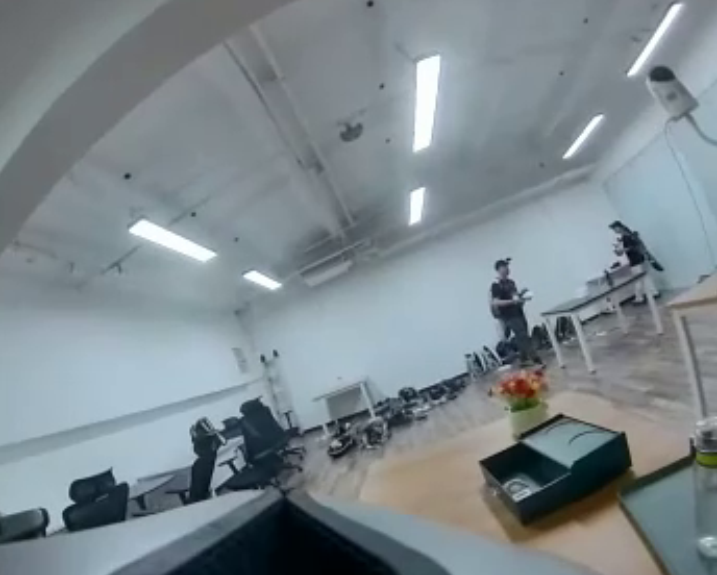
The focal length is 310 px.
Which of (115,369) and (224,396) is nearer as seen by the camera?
(115,369)

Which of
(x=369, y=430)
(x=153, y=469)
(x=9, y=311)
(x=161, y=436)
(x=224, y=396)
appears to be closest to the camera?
(x=9, y=311)

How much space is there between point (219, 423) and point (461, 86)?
19.235 ft

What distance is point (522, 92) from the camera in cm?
428.5

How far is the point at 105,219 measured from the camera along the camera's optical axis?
2.568 meters

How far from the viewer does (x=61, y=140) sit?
0.712 meters

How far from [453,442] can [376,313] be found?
4.968 meters

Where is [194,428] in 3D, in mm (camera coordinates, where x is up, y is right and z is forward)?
(-1532, -1770, 2906)

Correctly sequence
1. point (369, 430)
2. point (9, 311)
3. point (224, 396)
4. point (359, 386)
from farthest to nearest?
point (359, 386) → point (224, 396) → point (369, 430) → point (9, 311)

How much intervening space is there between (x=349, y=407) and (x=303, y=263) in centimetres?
291.9

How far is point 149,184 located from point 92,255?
1.185 metres

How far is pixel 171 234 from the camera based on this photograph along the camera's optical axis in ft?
8.483

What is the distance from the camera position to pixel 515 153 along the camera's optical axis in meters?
5.910

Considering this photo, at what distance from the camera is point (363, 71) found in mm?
3004

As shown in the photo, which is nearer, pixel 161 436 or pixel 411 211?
pixel 161 436

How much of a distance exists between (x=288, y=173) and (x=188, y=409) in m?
3.463

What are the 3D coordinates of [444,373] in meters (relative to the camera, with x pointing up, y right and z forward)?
(-1.553, 1.634, 5.731)

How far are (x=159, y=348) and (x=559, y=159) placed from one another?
299.48 inches

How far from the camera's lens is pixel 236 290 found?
5.700 metres

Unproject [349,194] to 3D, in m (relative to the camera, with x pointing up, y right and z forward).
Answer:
(1.496, -0.126, 5.128)

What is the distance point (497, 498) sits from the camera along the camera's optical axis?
615 mm

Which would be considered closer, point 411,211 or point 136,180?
point 136,180

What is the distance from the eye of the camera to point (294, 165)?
3.596 meters
